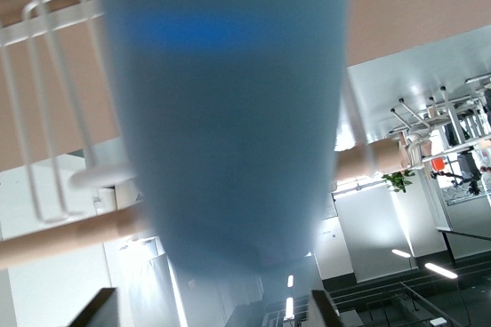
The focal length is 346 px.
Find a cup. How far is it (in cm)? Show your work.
Position in the image: (224, 110)
Endpoints: (120, 111), (338, 111)
Size in the image = 338 - 120 = 218 px
Physical size ≈ 7.7 cm
Distance = focal length · physical size / size in the image = 346 · 7.7 / 218 = 12.2 cm
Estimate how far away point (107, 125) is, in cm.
49.1
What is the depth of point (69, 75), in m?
0.34
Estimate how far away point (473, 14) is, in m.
0.45
